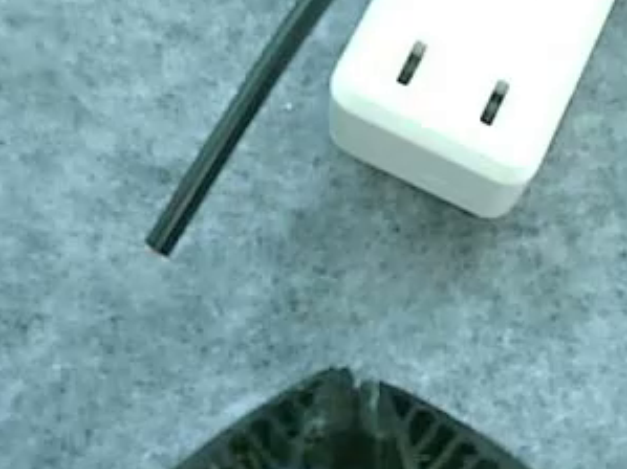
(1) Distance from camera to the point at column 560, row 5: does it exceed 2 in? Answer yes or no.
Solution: yes
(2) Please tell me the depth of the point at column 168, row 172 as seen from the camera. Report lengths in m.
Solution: 0.152
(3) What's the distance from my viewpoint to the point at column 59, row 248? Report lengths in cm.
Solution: 15.2
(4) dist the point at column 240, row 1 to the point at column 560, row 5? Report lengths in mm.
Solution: 54
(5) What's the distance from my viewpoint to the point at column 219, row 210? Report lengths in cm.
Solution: 15.0
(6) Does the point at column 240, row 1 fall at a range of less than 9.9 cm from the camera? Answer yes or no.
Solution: no
